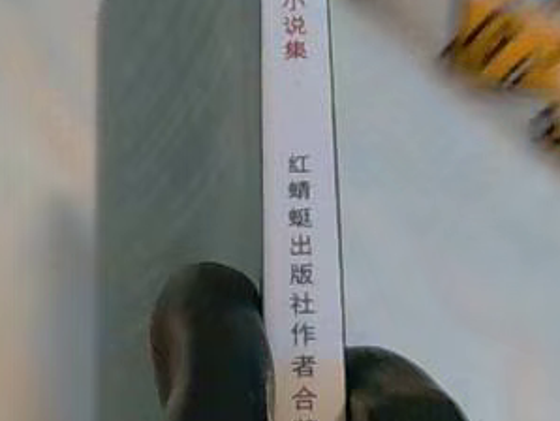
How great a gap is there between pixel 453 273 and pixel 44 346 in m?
0.257

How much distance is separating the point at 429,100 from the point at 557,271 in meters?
0.171

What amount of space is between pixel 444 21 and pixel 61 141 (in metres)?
0.359

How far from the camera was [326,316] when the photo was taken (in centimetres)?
8.8

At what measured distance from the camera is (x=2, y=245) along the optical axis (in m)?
0.320

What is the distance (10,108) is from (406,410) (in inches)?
14.00

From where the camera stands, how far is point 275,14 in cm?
10.5

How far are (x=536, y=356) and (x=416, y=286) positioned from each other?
0.263 feet

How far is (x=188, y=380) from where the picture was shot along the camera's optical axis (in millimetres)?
76

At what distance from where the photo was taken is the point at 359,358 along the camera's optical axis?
0.087 metres

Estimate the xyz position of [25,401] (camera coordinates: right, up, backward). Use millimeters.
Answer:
(-93, -70, -271)

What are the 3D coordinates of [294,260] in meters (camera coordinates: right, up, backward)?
(0.002, -0.006, -0.092)

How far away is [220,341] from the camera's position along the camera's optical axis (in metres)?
0.082

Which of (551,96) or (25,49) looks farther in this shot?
(551,96)

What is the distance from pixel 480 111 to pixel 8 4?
1.203ft

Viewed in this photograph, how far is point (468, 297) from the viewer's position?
448 mm

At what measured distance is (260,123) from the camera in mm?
101

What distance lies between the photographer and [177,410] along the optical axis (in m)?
0.072

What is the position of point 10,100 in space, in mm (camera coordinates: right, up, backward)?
(-138, 56, -392)
